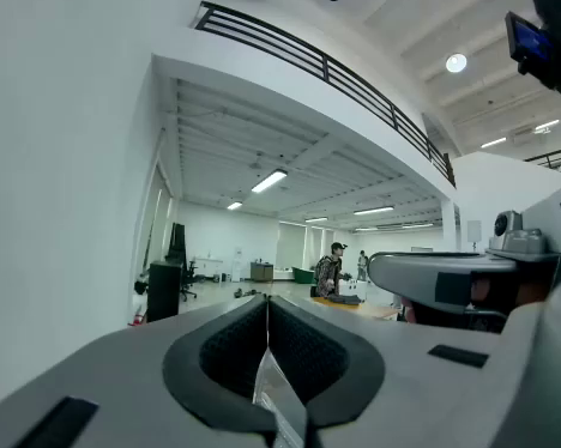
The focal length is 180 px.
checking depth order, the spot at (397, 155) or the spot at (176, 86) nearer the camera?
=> The spot at (176, 86)
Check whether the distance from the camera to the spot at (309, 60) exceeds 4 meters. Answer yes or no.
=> No
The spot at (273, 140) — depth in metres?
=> Approximately 2.37 meters
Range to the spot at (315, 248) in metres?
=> Approximately 6.79 meters
